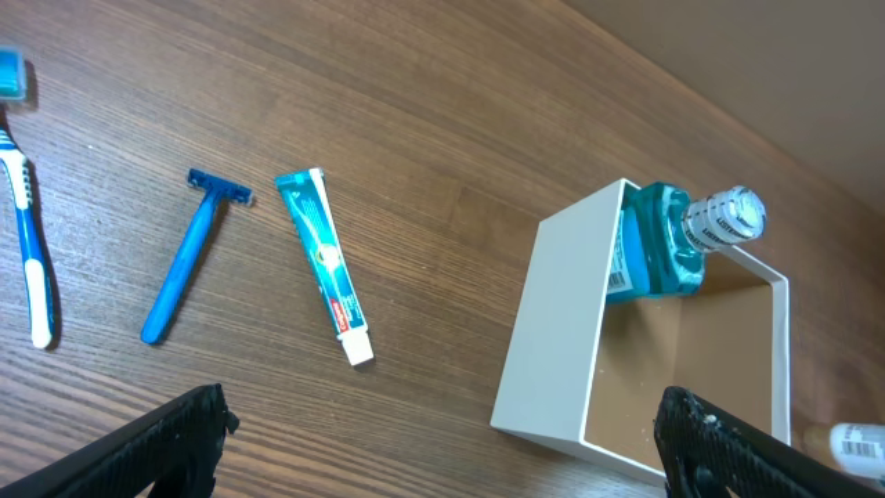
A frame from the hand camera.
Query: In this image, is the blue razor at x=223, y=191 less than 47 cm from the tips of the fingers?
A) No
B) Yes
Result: B) Yes
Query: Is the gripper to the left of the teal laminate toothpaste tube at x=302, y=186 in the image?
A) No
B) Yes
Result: A) No
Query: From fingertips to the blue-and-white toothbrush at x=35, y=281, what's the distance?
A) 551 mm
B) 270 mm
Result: B) 270 mm
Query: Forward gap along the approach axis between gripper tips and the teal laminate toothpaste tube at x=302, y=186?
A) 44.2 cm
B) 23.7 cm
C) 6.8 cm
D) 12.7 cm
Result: B) 23.7 cm
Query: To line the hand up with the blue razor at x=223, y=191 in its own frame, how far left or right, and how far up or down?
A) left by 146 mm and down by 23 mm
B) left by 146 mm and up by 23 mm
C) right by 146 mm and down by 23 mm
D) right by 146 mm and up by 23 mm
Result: A) left by 146 mm and down by 23 mm
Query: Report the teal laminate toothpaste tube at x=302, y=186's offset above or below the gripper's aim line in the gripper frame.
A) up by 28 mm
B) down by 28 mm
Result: B) down by 28 mm
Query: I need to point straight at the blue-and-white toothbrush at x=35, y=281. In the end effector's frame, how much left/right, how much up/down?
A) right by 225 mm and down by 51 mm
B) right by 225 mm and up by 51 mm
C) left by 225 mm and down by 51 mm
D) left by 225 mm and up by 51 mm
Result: C) left by 225 mm and down by 51 mm
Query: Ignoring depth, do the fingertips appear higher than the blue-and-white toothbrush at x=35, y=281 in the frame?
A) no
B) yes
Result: A) no
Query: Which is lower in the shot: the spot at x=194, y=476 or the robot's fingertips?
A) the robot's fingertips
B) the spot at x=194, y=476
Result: B) the spot at x=194, y=476
